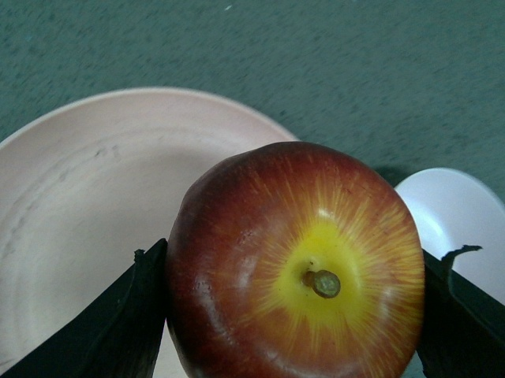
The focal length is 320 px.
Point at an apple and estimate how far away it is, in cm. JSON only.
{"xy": [295, 265], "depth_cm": 7.3}
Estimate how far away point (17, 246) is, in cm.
16.3
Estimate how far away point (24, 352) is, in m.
0.155
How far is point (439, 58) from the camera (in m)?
0.307
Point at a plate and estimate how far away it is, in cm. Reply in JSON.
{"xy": [97, 176], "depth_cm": 18.1}
